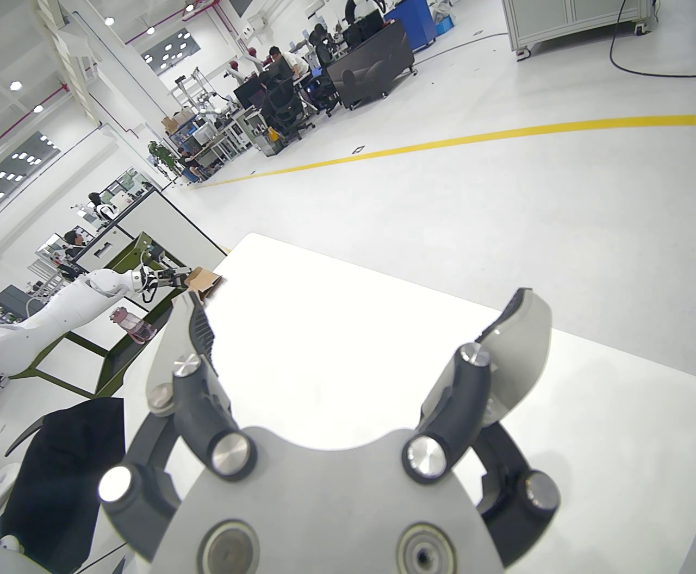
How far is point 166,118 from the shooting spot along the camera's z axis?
15.284 feet

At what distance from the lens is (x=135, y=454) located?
0.210 ft

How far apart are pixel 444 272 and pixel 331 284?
807 mm

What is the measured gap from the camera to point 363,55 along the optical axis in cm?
286.7

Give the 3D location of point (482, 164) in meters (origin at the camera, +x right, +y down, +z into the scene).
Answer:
(0.817, -0.624, 1.515)

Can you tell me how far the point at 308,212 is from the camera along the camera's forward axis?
2.328m

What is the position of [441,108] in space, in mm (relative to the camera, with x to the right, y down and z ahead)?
(901, -1501, 2366)

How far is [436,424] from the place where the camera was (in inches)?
2.47

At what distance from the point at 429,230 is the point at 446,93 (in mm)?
2018

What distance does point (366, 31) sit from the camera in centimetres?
285.6

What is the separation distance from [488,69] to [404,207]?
2.075 m

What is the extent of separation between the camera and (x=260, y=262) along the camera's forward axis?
0.722m

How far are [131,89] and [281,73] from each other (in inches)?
127.03

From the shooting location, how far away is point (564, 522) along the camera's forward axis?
17.2cm

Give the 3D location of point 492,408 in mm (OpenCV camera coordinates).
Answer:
(44, 41, 74)

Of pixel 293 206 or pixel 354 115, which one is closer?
pixel 293 206

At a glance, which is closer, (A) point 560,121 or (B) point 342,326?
(B) point 342,326

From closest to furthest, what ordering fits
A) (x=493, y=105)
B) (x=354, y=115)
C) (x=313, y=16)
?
(x=493, y=105) < (x=354, y=115) < (x=313, y=16)

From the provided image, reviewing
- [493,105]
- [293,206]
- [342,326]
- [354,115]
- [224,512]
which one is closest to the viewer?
[224,512]

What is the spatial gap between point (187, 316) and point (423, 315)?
1.023 feet

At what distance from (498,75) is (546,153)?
1.512m

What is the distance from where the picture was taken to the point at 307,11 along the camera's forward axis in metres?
4.475

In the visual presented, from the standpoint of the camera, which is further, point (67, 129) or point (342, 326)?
point (67, 129)
